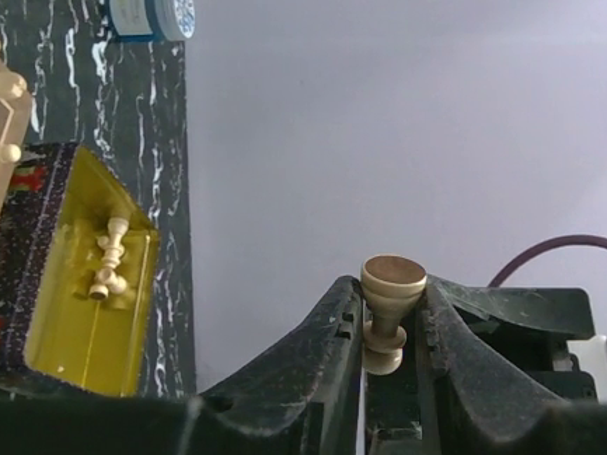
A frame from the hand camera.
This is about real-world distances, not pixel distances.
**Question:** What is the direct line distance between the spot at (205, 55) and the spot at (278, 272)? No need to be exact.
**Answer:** 323 mm

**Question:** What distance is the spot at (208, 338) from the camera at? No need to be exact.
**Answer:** 890 mm, roughly.

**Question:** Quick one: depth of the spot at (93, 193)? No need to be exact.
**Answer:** Roughly 550 mm from the viewpoint.

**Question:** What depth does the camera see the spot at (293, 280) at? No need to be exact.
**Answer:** Roughly 870 mm from the viewpoint.

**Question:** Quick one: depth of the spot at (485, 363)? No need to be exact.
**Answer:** That's 88 mm.

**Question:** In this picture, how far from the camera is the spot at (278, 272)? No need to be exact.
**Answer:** Depth: 873 mm.

